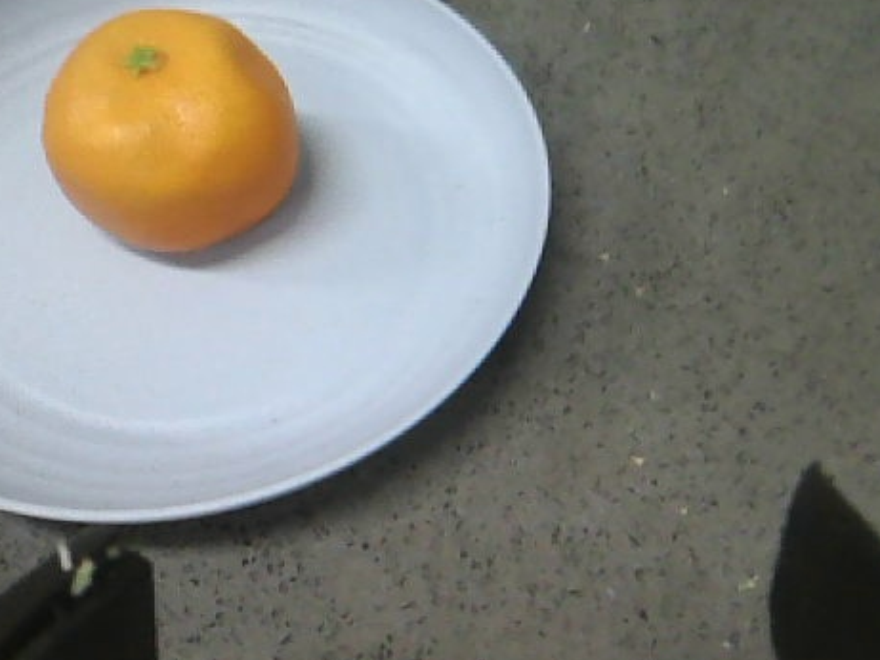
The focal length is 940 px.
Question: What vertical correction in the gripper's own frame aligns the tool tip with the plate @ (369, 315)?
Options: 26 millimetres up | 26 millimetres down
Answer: 26 millimetres down

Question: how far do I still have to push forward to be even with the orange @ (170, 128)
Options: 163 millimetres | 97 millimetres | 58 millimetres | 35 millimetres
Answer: 163 millimetres

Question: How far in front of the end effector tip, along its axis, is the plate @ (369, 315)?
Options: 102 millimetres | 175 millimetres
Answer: 175 millimetres

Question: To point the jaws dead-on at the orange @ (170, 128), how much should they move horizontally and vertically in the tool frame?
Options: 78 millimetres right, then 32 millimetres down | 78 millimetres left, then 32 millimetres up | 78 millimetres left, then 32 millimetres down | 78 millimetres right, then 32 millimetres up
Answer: 78 millimetres left, then 32 millimetres up

